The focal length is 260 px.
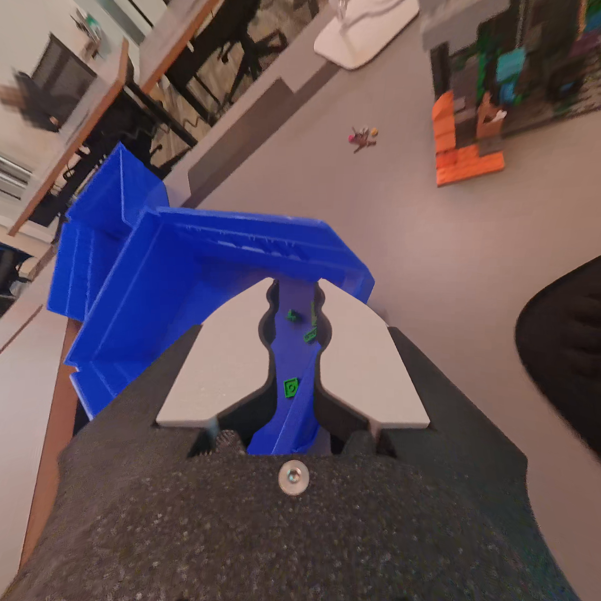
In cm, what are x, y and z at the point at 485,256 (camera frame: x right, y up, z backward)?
(14.3, 3.4, -19.9)

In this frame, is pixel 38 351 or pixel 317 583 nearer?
pixel 317 583

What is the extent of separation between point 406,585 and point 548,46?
0.36m

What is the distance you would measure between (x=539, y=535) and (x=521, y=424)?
14.9 centimetres

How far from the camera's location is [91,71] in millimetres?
1705

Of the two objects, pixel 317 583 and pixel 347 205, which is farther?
pixel 347 205

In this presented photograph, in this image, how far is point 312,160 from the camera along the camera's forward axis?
34.4 centimetres

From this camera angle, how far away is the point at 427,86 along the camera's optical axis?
0.28 m

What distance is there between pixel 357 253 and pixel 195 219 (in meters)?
0.17

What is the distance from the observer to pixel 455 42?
178mm

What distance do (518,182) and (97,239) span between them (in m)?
0.73

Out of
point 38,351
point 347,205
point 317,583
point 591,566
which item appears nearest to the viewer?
point 317,583

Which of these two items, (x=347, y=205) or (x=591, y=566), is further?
(x=347, y=205)

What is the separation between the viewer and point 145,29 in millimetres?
3351

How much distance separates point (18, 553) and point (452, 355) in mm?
513

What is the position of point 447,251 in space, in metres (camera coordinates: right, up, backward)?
(0.123, 0.042, -0.215)

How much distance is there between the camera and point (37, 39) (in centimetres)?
282.6

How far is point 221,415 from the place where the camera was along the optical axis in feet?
0.21

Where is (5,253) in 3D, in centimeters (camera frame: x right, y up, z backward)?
(-326.3, 52.2, -281.0)

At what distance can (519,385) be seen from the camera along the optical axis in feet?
0.54

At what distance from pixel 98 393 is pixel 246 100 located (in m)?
0.56

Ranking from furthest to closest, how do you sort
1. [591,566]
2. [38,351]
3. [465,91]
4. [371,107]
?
1. [38,351]
2. [371,107]
3. [465,91]
4. [591,566]

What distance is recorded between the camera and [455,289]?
203mm
